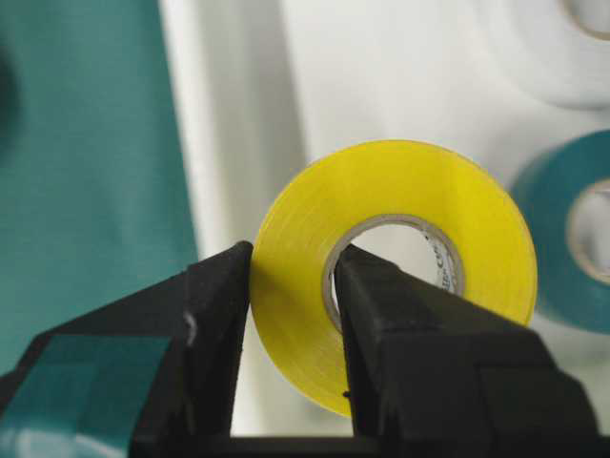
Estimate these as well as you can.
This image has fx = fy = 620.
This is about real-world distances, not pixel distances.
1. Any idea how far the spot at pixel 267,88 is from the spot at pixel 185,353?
15.5 cm
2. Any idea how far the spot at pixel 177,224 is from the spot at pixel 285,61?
7.1 cm
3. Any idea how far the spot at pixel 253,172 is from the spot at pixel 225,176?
3.7 cm
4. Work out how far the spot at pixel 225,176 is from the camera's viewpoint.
18.1 cm
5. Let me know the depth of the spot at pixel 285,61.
22.7 cm
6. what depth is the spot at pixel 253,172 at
21.7 cm
